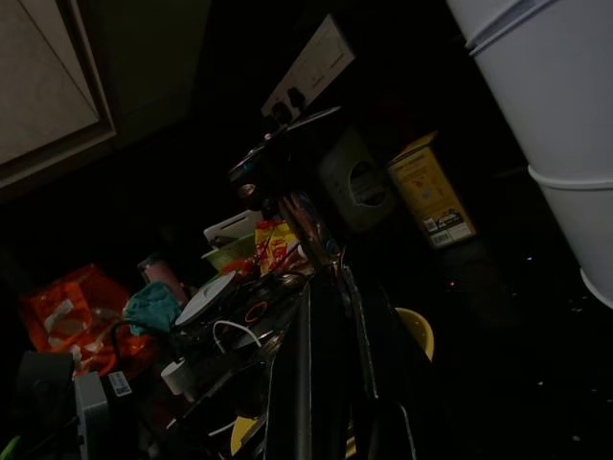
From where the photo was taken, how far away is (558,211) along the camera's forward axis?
0.813 ft

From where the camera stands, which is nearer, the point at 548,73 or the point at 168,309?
the point at 548,73

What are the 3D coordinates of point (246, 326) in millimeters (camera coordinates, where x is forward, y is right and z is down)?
(649, -94, 174)

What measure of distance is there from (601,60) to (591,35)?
11mm

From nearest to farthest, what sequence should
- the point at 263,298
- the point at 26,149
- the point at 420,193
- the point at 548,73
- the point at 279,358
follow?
the point at 279,358, the point at 548,73, the point at 420,193, the point at 263,298, the point at 26,149

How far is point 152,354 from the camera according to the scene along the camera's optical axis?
0.946 metres

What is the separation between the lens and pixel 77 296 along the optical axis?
101.8cm

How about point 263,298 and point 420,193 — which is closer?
point 420,193

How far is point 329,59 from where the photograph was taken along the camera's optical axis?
0.650 m

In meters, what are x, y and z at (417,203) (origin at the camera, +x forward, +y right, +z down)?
(0.511, 0.150, -0.024)

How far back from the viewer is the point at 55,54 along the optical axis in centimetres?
78.5

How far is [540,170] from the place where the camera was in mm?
238

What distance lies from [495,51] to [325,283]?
192mm

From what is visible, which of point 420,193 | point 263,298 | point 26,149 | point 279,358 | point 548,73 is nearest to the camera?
point 279,358

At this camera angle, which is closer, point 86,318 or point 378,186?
point 378,186

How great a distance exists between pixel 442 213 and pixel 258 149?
0.815 ft

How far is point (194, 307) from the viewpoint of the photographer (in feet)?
3.384

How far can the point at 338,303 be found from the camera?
3.34 inches

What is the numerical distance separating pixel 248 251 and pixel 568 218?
0.968 m

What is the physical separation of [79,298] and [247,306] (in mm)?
556

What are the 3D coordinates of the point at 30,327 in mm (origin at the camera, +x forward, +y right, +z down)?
(1020, -715, 278)

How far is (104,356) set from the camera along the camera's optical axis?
3.336 feet

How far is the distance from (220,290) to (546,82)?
0.887 meters
